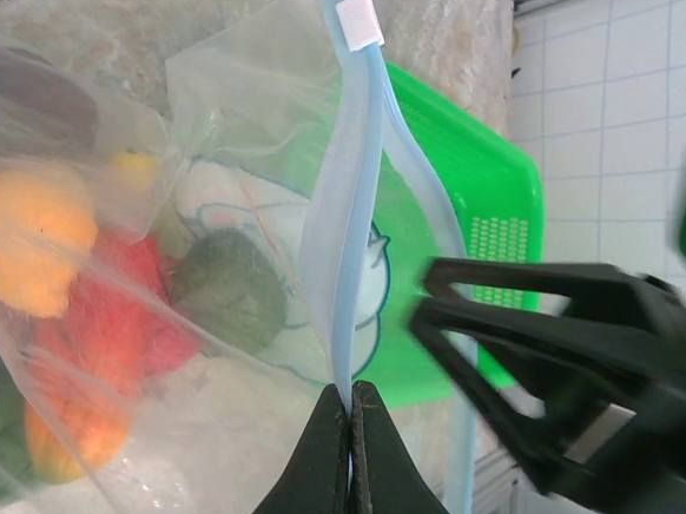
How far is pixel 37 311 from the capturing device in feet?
0.803

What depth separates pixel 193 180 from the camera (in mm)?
335

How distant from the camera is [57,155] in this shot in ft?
0.917

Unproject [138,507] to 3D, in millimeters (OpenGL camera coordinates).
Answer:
(-141, -173, -319)

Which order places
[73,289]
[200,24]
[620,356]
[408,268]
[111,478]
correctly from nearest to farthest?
[620,356] → [73,289] → [111,478] → [200,24] → [408,268]

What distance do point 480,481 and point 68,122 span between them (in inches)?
27.35

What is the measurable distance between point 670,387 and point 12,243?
0.941ft

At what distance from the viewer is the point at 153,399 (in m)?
0.321

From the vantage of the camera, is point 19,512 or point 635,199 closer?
point 19,512

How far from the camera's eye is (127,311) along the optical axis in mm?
275

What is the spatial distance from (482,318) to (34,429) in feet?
0.848

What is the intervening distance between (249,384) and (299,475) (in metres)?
0.323

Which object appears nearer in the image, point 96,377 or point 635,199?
point 96,377

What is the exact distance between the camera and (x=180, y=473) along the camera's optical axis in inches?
13.41

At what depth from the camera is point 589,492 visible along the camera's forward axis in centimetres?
15.1

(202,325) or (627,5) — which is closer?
(202,325)

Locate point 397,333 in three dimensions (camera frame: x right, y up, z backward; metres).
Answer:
(0.057, -0.078, -0.480)

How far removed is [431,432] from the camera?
58.9 centimetres

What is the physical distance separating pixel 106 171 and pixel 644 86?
72.0 centimetres

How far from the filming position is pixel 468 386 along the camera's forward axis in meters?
0.164

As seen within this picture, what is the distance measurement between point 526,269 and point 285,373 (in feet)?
0.816

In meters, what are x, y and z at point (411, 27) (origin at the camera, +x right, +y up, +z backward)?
(0.080, 0.265, -0.528)

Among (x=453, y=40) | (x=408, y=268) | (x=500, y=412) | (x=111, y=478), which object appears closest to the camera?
(x=500, y=412)
